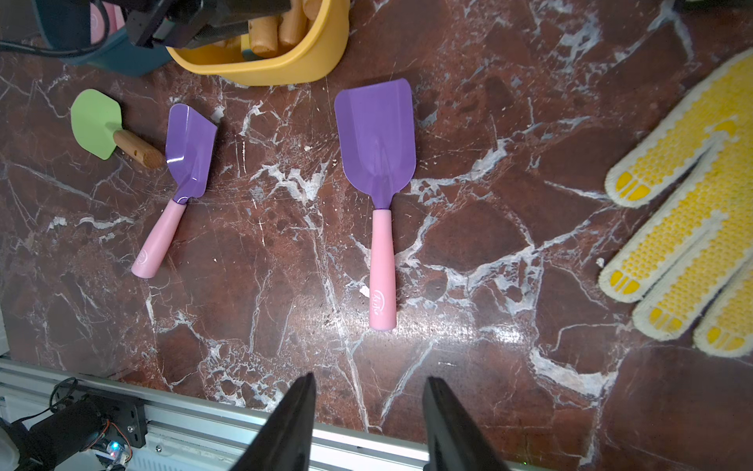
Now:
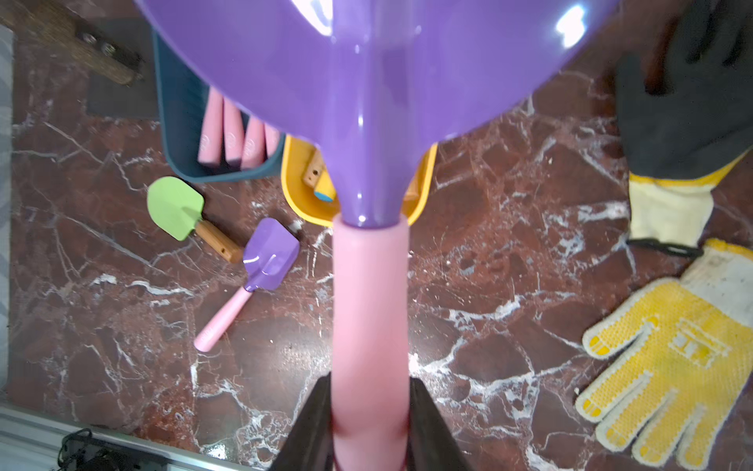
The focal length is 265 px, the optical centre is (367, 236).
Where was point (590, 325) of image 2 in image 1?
[616, 160]
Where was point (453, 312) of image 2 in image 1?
[415, 183]
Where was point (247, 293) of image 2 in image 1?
[179, 206]
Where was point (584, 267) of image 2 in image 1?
[603, 70]
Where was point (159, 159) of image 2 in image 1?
[75, 74]
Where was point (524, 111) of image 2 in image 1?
out of view
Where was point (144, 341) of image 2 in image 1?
[102, 281]
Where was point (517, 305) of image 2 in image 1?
[502, 154]
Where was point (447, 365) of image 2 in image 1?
[415, 255]
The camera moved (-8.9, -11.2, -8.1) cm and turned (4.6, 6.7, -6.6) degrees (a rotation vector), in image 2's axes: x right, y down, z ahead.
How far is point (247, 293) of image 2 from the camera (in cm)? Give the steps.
Match in image 1: (179, 206)
Lens distortion: small
Without the rotation = (179, 206) rotated by (-4.6, -6.7, 6.6) degrees = (134, 200)
Parallax in x = 134 - 247 = -113 px
Pixels from centre = 134 - 367 = -233 px
Depth = (focal length * move right - pixels from centre * move ahead) / parallax = (265 * (-8.9) - (-233) * (-8.1)) / (-113) = (-2358.5 - 1887.3) / (-113) = -4245.8 / (-113) = 37.6 cm
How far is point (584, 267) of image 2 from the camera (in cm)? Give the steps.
Match in image 1: (603, 70)
Lens distortion: small, but non-square pixels can throw off triangulation
Depth by eye ≈ 30.5 cm
